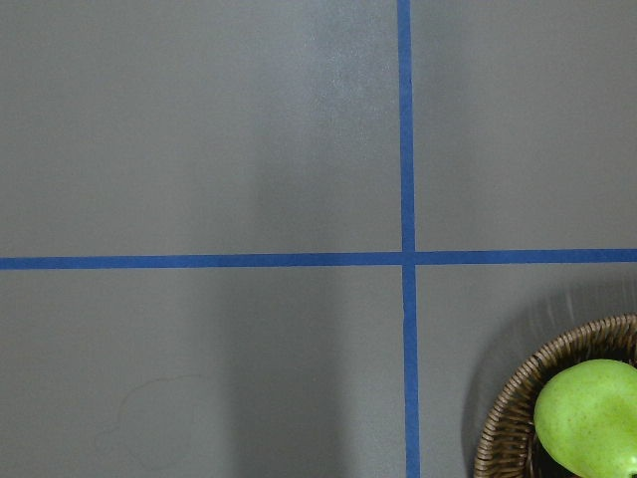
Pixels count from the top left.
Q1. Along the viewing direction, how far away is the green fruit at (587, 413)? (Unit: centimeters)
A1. 27.0 centimeters

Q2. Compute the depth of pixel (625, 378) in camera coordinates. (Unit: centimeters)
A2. 27.7 centimeters

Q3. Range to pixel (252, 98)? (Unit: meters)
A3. 0.375 meters

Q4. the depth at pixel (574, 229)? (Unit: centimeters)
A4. 34.1 centimeters

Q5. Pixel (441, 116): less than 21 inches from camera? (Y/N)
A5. Y

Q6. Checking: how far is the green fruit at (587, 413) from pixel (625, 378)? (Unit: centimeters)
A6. 3.3 centimeters

